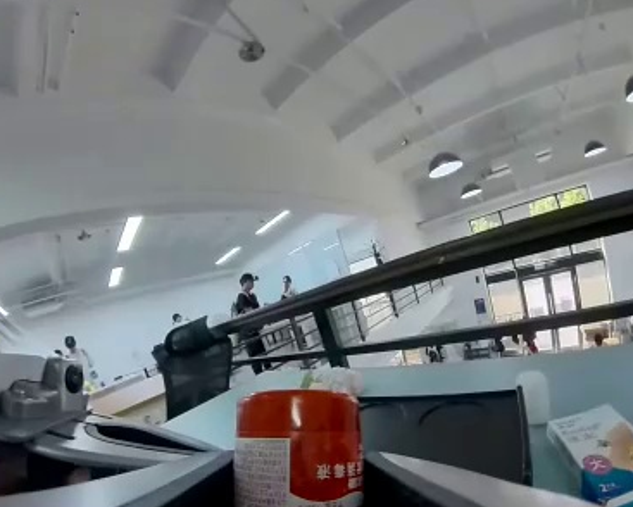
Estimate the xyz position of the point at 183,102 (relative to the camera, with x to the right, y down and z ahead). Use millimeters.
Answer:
(-1434, -1771, 2694)

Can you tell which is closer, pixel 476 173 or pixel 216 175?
pixel 216 175

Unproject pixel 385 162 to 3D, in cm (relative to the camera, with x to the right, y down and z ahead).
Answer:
(140.7, -189.9, 542.9)

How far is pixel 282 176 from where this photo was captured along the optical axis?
139.10 inches

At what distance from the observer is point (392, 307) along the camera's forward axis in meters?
4.42

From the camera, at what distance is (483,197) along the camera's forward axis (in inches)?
221.18

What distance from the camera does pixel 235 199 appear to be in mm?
2880

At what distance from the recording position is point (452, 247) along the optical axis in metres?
0.60

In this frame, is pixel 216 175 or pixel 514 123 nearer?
pixel 216 175

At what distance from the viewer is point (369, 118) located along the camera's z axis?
4103 millimetres

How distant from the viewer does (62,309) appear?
3.79m

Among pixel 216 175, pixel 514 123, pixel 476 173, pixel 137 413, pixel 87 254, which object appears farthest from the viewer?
pixel 476 173

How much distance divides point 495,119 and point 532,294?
12.135 feet

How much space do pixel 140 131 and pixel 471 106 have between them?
4927 millimetres

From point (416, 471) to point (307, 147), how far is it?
4.38 meters

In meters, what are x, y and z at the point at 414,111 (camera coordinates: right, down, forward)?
(1.607, -2.418, 4.199)

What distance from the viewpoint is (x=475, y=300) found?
5596 millimetres

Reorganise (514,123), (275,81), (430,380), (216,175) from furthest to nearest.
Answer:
(514,123) → (275,81) → (216,175) → (430,380)

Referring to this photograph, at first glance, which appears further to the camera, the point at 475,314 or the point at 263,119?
the point at 475,314

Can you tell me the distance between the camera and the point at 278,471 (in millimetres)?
56

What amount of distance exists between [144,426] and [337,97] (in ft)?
14.23

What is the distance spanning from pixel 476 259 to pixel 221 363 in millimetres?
1156

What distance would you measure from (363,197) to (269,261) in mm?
2478
